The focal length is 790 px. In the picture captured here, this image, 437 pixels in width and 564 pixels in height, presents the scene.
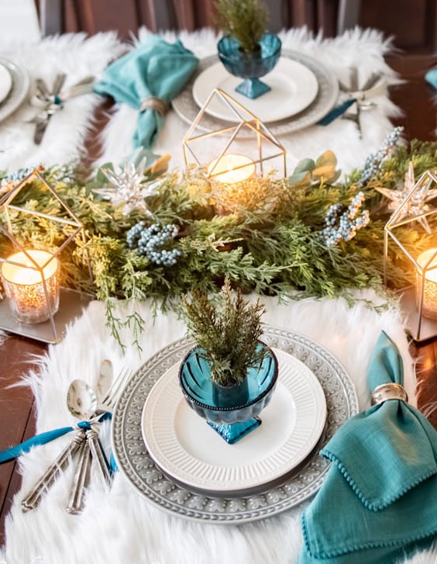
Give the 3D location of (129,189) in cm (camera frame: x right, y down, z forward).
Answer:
(-13, -13, 114)

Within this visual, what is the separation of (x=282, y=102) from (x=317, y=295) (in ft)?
1.69

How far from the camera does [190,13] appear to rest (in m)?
2.66

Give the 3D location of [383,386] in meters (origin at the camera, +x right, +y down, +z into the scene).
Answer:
(0.19, 0.12, 0.89)

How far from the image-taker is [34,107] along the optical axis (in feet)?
4.99

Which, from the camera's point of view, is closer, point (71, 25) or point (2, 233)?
point (2, 233)

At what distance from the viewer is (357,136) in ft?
4.55

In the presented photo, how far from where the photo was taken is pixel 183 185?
1.20 metres

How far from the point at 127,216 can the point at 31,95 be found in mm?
536

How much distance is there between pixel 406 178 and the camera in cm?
112

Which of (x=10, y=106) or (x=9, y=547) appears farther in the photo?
(x=10, y=106)

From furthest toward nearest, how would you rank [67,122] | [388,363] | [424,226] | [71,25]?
1. [71,25]
2. [67,122]
3. [424,226]
4. [388,363]

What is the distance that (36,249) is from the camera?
1.13m

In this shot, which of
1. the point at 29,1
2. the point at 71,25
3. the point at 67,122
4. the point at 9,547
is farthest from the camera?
the point at 29,1

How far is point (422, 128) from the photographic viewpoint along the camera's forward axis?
1.40m

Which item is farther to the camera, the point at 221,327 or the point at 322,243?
the point at 322,243

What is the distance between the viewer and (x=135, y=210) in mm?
1160

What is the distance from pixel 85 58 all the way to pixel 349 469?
117cm

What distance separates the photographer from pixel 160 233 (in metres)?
1.11

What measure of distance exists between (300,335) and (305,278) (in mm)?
115

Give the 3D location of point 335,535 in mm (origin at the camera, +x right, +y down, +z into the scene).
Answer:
(112, 243, 750)

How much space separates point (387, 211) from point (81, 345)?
490mm

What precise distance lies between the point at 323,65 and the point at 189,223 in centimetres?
57
